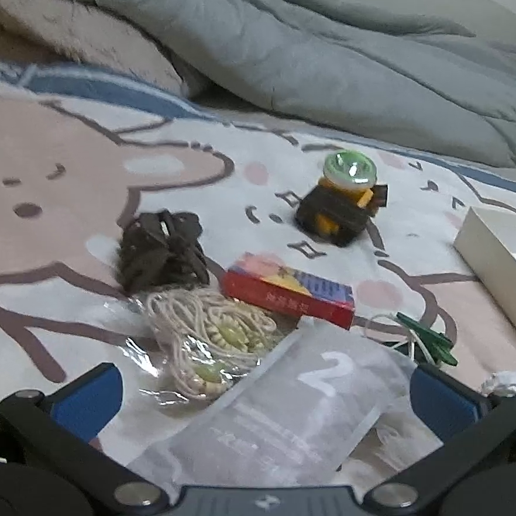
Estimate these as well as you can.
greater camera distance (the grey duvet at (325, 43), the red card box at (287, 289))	the grey duvet
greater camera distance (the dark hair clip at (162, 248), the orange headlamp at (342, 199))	the orange headlamp
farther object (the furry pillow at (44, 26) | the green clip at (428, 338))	the furry pillow
